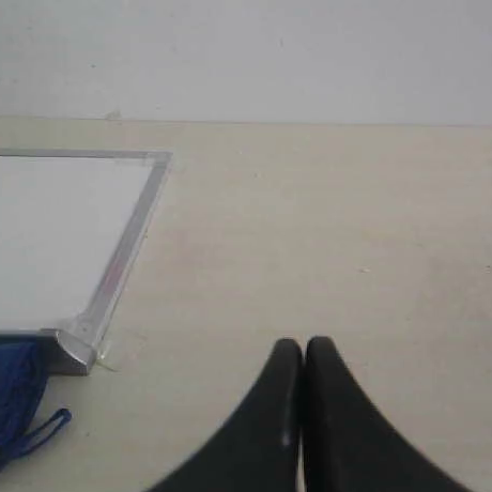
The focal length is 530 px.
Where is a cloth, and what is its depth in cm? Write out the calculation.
Location: (0, 411)
Edges: (20, 337), (20, 458)
Span in the image = 458 - 337 = 121 px
Physical span ≈ 6.9 cm
Depth = focal length * physical span / span in the image = 530 * 6.9 / 121 = 30.2 cm
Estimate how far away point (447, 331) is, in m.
0.372
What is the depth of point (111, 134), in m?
0.631
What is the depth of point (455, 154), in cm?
60.5
